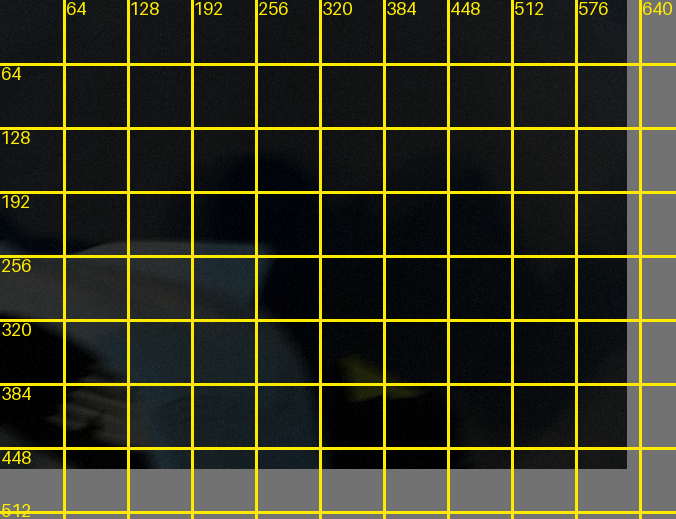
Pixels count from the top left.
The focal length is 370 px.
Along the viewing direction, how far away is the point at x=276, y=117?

roughly 15.8 cm

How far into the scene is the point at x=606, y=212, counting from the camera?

roughly 17.0 cm

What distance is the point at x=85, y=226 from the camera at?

roughly 15.2 cm

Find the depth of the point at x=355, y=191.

roughly 16.0 cm

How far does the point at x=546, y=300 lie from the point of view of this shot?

roughly 16.7 cm

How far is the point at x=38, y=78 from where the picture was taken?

roughly 14.9 cm

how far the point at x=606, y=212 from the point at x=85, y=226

roughly 28.9 cm

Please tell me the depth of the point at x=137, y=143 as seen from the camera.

roughly 15.4 cm

